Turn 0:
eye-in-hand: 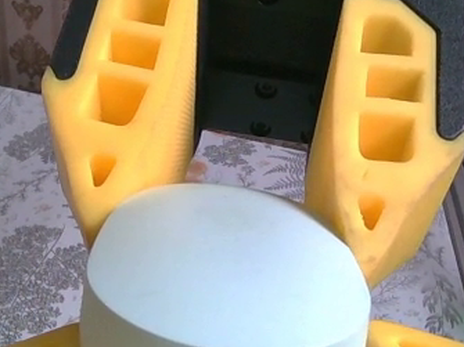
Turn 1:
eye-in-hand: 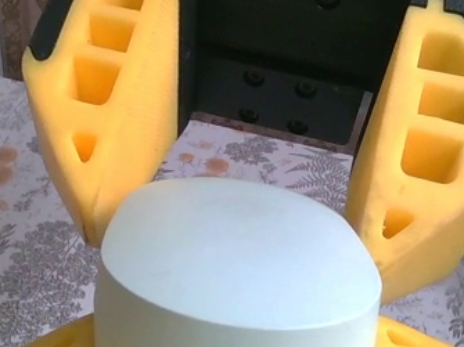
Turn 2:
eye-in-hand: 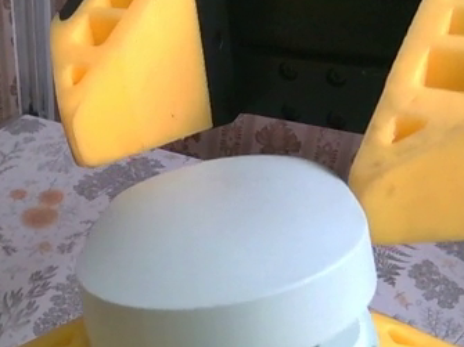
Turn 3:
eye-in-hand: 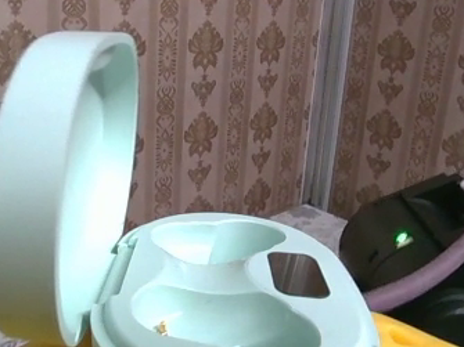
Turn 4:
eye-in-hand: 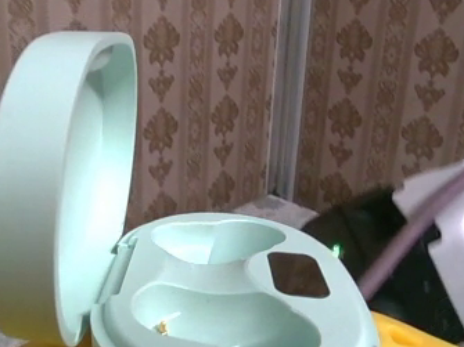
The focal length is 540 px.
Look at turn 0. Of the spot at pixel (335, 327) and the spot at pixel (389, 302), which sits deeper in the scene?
spot at pixel (389, 302)

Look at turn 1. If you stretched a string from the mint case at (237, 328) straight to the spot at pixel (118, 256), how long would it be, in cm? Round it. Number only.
2

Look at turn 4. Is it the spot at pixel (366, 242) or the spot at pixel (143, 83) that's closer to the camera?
spot at pixel (366, 242)

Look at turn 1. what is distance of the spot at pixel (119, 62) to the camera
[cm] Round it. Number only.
11

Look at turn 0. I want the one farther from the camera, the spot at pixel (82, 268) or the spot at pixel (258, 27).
spot at pixel (82, 268)

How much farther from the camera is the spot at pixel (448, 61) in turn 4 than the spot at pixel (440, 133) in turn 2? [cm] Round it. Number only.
71

